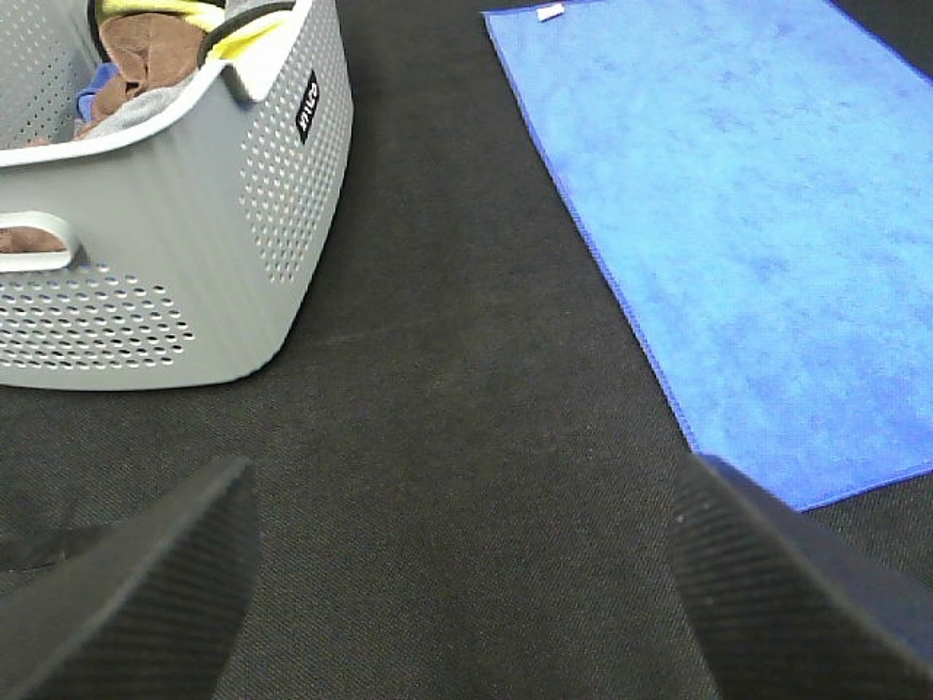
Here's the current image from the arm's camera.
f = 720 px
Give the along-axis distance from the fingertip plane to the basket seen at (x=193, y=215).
0.253m
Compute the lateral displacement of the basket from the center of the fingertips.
left 0.130m
